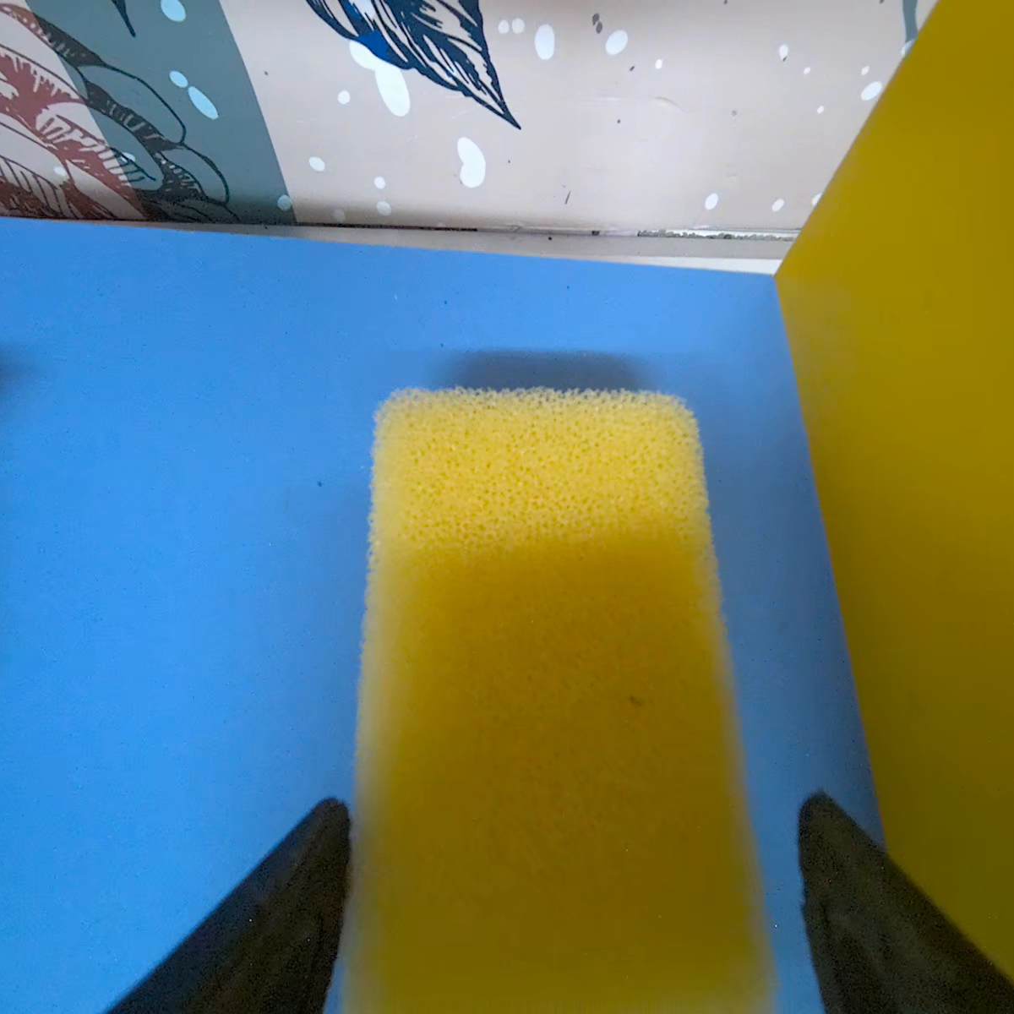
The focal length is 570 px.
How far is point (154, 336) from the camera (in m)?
0.147
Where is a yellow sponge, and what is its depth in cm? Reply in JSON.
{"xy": [555, 871], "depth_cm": 9.3}
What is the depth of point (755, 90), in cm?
33.6
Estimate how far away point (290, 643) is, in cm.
12.5
